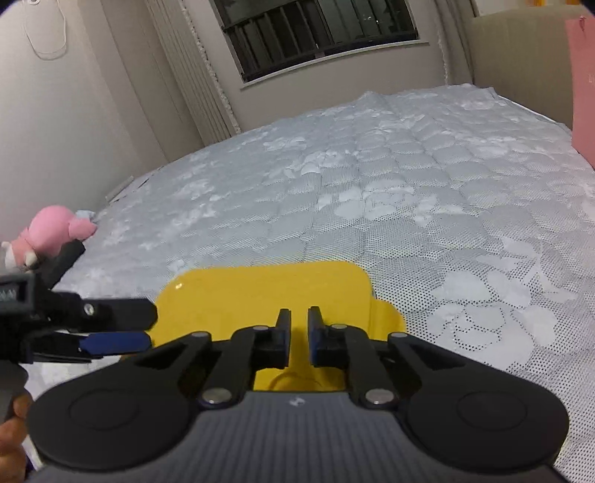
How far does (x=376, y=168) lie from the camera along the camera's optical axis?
45.0cm

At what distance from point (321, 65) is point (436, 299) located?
196.7 centimetres

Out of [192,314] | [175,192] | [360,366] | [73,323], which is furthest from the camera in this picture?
[175,192]

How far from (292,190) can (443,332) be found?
36.9 cm

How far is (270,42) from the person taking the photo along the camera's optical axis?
166.6cm

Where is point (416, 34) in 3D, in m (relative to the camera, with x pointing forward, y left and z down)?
(1.338, -0.821, -1.489)

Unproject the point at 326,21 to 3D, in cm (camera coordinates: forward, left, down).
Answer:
(150.2, -21.1, -166.9)

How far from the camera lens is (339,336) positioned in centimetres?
9.7

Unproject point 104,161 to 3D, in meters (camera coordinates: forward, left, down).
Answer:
(1.254, 1.109, -0.515)

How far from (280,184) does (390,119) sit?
0.388 metres

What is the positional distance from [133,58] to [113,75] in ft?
0.861

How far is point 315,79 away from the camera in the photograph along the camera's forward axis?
171.3 cm

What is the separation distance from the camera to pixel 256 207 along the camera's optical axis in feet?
1.605

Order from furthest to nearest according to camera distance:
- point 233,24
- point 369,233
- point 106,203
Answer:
point 233,24, point 106,203, point 369,233

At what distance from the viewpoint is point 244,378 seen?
0.064 m

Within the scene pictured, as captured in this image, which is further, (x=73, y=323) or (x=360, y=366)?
(x=73, y=323)

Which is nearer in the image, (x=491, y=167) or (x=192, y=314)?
(x=192, y=314)

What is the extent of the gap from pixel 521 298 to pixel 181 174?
1.094 meters

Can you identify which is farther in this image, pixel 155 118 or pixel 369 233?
pixel 155 118

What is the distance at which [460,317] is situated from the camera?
0.194 meters

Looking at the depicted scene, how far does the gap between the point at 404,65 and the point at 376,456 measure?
208.3 centimetres

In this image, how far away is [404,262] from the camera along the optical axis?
264 mm

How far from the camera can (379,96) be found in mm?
941
